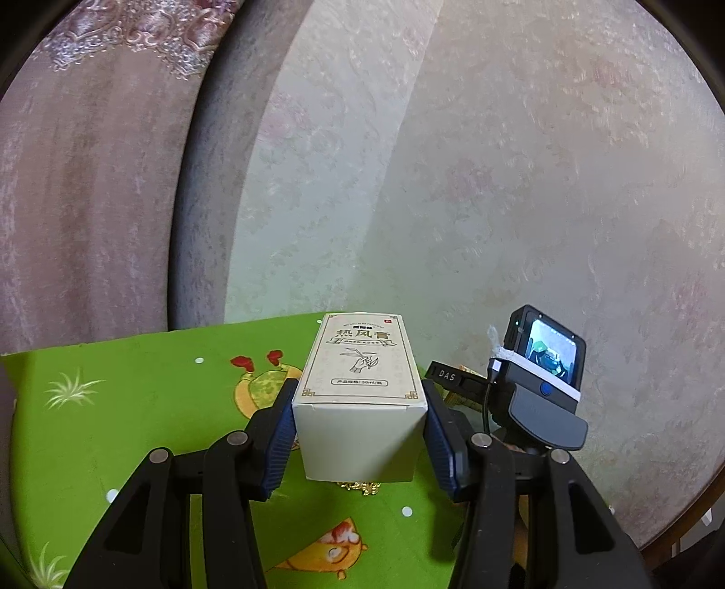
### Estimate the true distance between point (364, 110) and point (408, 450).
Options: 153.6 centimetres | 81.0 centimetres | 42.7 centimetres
42.7 centimetres

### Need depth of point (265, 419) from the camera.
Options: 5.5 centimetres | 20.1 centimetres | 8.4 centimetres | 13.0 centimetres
8.4 centimetres

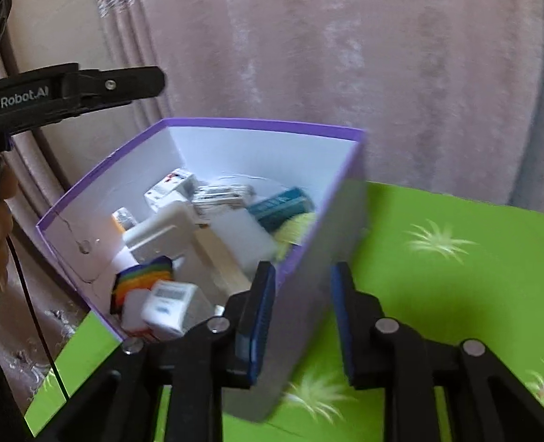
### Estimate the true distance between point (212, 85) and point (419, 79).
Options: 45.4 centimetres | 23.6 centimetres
45.4 centimetres

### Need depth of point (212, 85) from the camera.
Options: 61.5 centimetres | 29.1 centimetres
61.5 centimetres

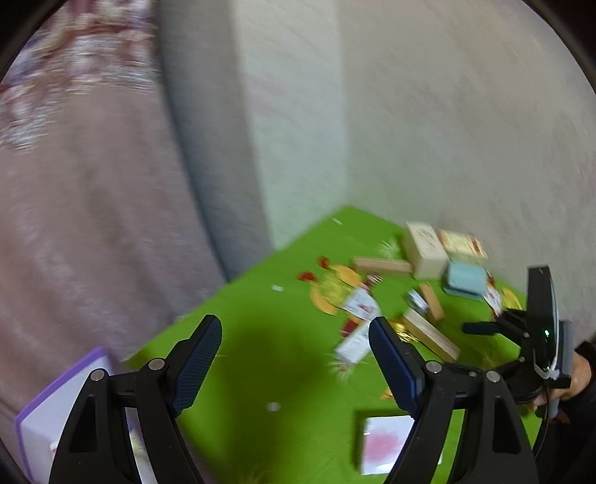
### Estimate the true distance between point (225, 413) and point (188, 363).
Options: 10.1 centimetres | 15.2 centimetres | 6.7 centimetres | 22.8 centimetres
22.8 centimetres

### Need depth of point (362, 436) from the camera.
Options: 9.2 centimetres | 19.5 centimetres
19.5 centimetres

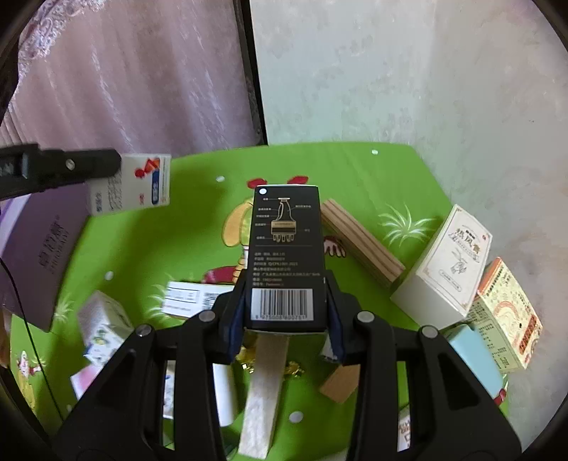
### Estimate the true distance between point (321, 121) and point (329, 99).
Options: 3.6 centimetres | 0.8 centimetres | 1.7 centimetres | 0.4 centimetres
3.6 centimetres

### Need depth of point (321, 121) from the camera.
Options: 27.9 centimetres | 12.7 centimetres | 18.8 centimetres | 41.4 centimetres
27.9 centimetres

